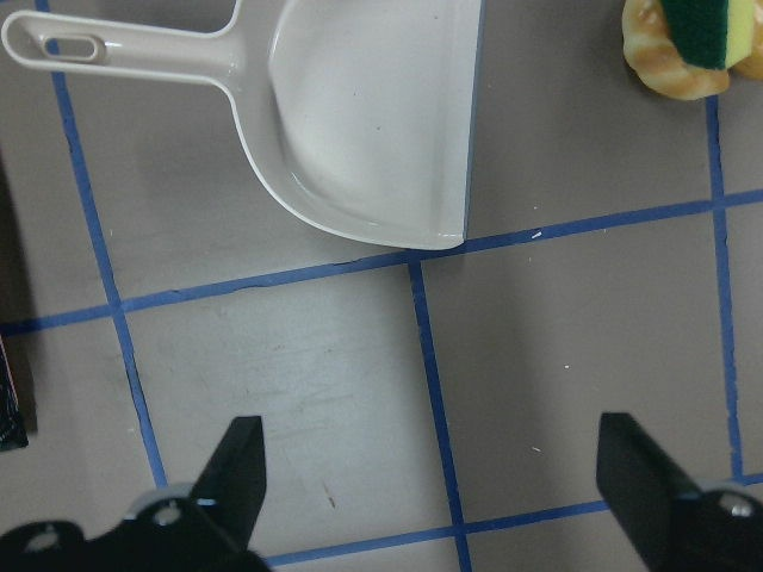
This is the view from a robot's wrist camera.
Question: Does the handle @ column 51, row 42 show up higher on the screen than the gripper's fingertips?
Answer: yes

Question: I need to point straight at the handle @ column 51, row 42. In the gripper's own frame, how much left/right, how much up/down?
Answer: left by 229 millimeters, up by 148 millimeters

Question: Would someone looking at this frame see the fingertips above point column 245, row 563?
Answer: yes

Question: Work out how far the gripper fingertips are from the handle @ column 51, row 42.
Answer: 350 millimeters

